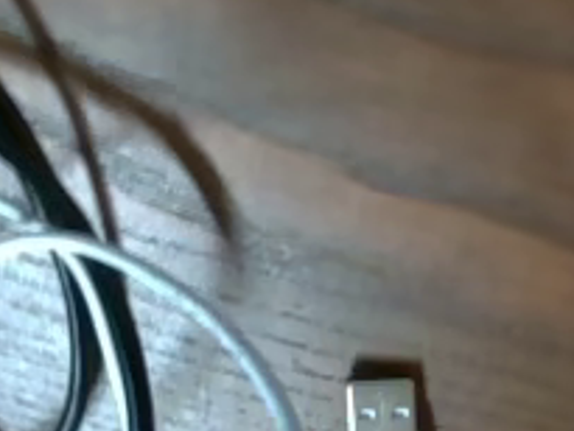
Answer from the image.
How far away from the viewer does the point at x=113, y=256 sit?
168 mm or so.
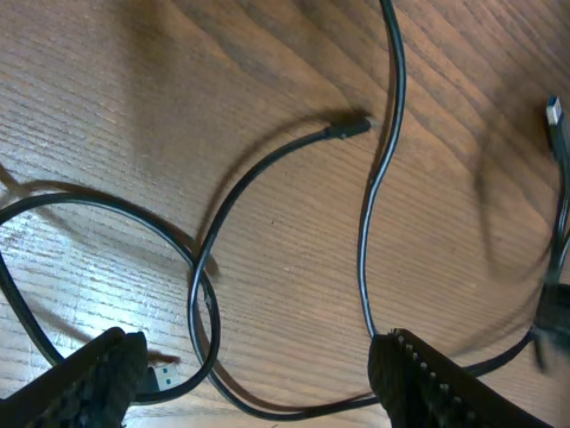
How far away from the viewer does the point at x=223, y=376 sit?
226 mm or so.
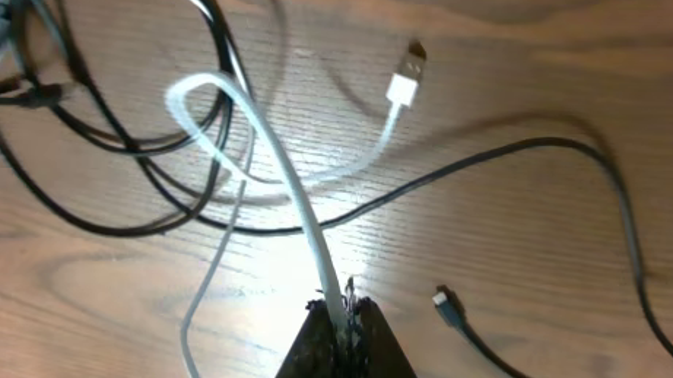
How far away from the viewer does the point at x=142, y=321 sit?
369 mm or so.
